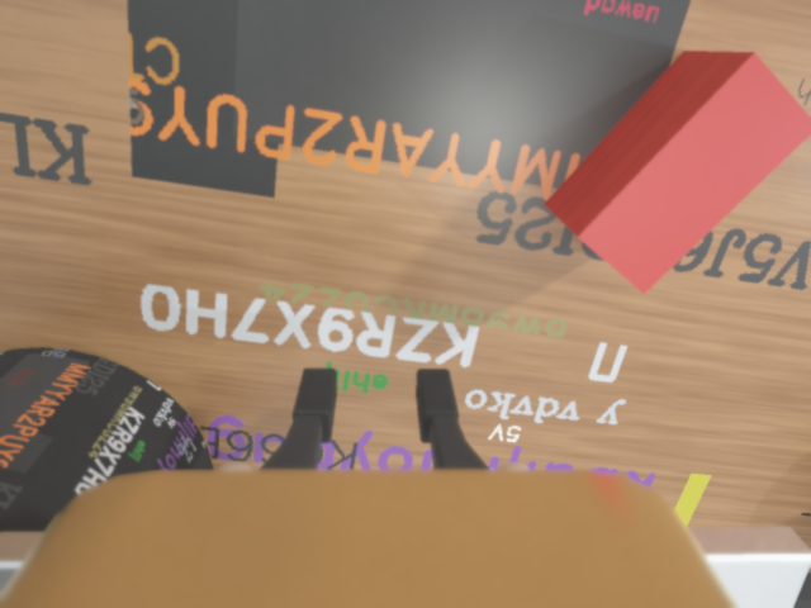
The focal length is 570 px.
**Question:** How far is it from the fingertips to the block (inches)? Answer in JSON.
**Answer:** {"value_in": 3.0}

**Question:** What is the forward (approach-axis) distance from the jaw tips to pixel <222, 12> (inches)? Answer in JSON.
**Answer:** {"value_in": 0.7}

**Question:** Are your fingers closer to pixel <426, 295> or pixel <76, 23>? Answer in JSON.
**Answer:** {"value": "pixel <426, 295>"}

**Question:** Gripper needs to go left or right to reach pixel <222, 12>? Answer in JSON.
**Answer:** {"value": "left"}

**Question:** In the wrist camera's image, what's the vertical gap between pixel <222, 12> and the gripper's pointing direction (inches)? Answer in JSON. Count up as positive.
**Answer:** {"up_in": 3.0}

